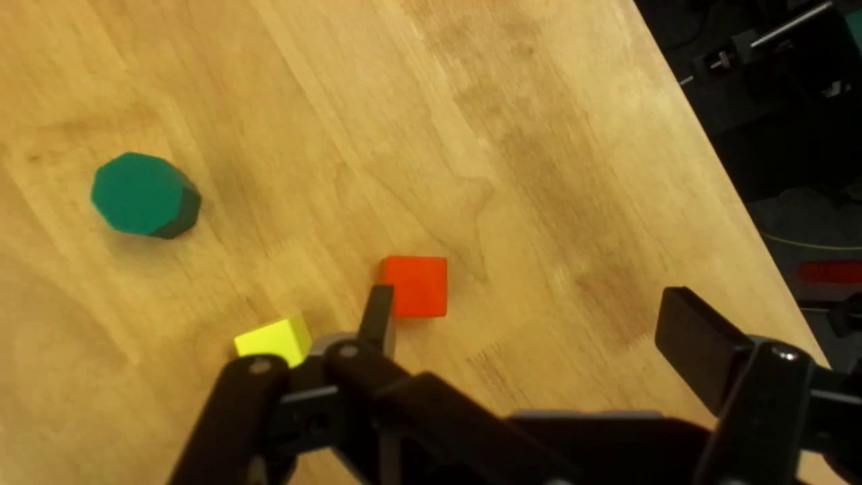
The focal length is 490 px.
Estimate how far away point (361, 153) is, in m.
0.290
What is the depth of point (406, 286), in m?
0.262
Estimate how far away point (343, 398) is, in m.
0.109
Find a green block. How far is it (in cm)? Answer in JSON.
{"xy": [138, 196], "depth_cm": 22.9}
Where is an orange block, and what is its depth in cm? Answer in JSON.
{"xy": [417, 286], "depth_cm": 26.4}
